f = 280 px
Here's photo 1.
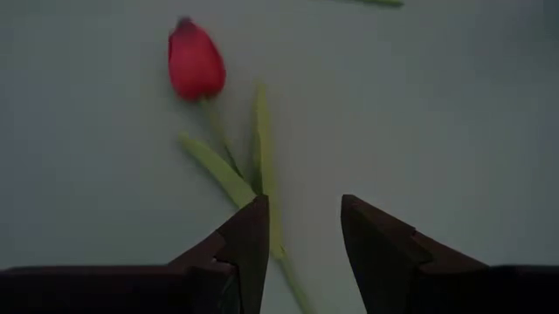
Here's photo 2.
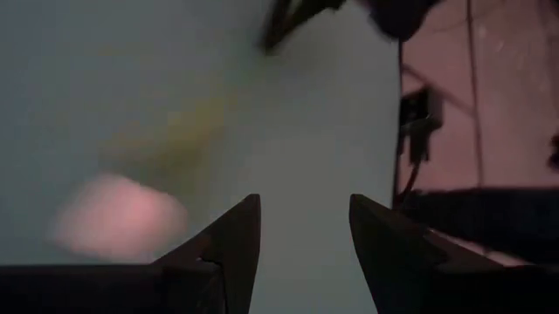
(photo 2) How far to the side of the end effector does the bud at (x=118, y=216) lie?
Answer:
Left: 12.1 centimetres
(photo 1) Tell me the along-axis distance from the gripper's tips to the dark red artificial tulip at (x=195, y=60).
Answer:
8.1 centimetres
